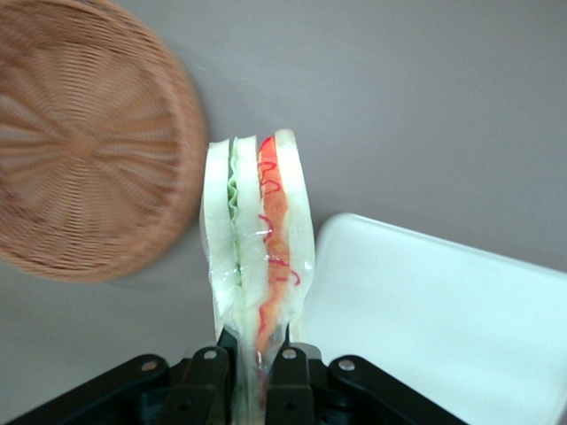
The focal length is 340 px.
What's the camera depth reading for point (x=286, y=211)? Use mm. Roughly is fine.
~152 mm

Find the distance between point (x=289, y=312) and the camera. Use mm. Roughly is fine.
~139 mm

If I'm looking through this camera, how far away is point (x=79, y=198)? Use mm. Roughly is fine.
~398 mm

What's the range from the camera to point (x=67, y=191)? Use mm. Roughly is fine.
~397 mm

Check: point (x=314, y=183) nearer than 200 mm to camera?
Nope

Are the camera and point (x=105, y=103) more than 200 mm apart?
Yep

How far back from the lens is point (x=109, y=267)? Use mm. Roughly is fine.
~370 mm

